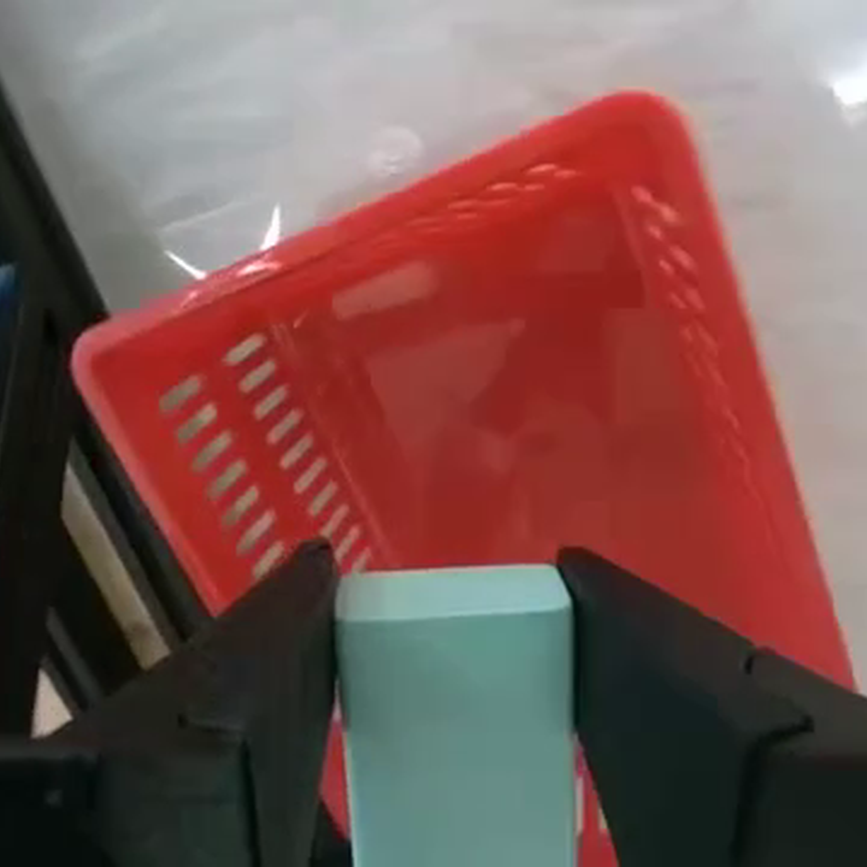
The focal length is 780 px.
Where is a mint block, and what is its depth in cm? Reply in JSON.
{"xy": [453, 687], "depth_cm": 9.1}
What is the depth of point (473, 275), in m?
0.192
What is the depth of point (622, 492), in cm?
21.2
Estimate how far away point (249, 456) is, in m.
0.201
